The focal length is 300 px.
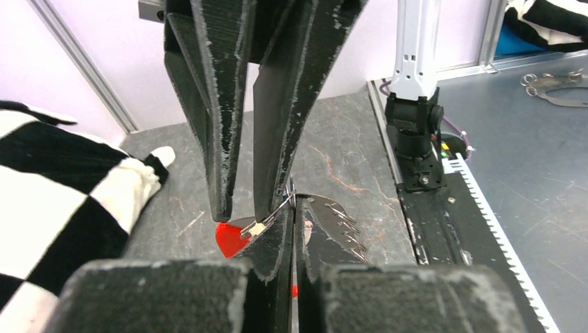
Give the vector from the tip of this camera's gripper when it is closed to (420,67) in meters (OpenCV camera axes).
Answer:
(0.177, -0.162, 0.279)

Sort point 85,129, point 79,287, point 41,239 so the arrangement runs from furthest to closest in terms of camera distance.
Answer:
point 85,129 > point 41,239 > point 79,287

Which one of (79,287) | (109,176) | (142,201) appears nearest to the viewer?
(79,287)

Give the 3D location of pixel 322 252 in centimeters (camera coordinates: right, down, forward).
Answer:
(0.7, 2.4, 8.4)

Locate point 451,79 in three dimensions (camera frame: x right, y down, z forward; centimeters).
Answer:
(38.2, -22.0, 74.3)

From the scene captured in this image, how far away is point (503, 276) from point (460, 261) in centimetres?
5.2

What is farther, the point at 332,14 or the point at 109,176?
the point at 109,176

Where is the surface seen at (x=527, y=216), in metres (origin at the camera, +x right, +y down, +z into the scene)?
(0.342, 0.074, 0.445)

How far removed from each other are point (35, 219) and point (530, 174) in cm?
76.5

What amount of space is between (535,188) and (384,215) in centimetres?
24.3

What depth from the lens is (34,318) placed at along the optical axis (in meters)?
0.371

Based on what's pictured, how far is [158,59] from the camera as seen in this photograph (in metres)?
0.778

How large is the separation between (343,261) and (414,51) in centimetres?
41.9

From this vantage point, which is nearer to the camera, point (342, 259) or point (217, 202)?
point (342, 259)

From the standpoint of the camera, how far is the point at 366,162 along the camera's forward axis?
23.58 inches

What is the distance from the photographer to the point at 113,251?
1.704ft

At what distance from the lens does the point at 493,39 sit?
713mm

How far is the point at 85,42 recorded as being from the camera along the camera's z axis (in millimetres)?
751

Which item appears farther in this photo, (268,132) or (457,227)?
(457,227)

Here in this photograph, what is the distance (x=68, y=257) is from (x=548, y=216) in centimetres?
70.8

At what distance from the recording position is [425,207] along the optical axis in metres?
0.495

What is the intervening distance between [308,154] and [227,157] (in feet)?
1.827

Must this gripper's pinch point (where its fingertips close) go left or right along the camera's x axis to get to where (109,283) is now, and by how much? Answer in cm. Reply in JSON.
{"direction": "left", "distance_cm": 1.9}

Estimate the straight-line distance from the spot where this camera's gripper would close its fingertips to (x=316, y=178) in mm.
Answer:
447

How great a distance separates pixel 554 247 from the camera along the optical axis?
0.406 metres

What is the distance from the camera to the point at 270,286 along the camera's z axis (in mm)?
43

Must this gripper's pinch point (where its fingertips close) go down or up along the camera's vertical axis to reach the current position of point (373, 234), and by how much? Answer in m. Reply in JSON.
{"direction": "down", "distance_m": 0.088}
